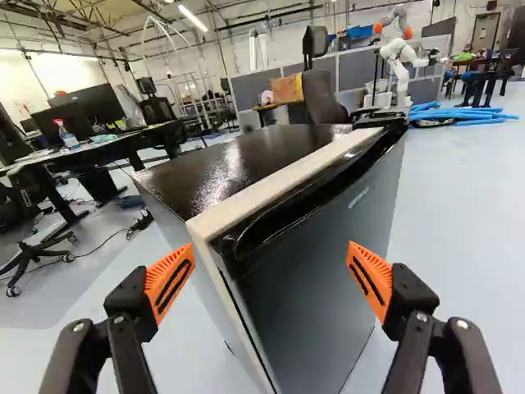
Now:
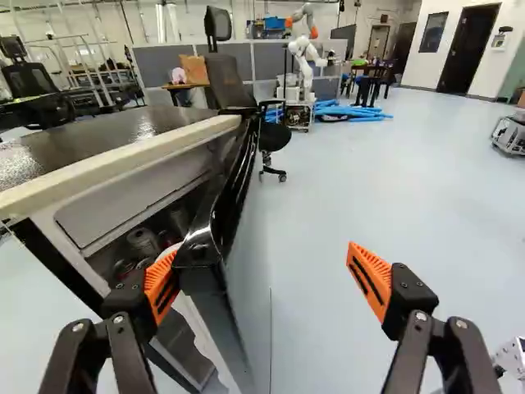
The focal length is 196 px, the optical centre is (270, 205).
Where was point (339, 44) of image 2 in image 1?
[439, 41]
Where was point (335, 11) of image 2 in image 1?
[427, 7]
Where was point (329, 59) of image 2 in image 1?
[431, 58]
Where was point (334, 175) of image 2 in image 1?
[444, 191]
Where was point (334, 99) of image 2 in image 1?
[433, 101]
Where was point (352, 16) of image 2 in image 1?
[449, 9]
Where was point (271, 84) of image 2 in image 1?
[357, 92]
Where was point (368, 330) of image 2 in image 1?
out of view
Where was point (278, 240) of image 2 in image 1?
hidden
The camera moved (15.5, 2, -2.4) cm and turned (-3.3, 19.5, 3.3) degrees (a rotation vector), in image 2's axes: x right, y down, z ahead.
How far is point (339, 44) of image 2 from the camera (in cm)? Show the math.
Match in image 1: (439, 41)
Lens distortion: too large to triangulate
Depth ≈ 337.8 cm
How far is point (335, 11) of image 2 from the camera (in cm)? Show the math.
Match in image 1: (427, 7)
Lens distortion: too large to triangulate
Depth ≈ 657.1 cm
